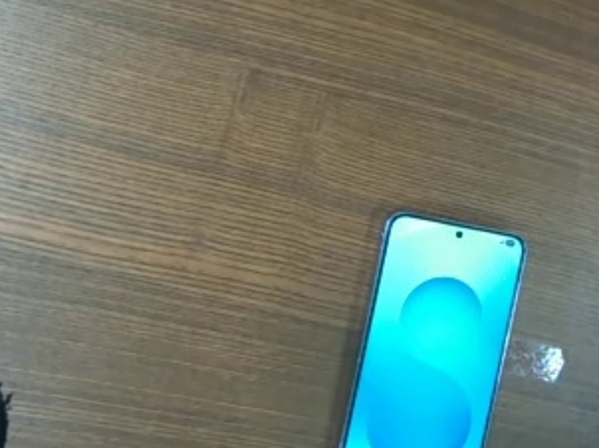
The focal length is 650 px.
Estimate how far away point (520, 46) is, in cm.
31.3
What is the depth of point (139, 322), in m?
0.284
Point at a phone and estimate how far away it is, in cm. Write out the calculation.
Position in the image: (449, 266)
Edges: (359, 361), (494, 390)
Span in the image = √((494 - 359)² + (390 - 361)²) = 138 px
Real span ≈ 6.8 cm
Distance = focal length × real span / span in the image = 650 × 6.8 / 138 = 32.0 cm
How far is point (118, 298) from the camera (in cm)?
28.2
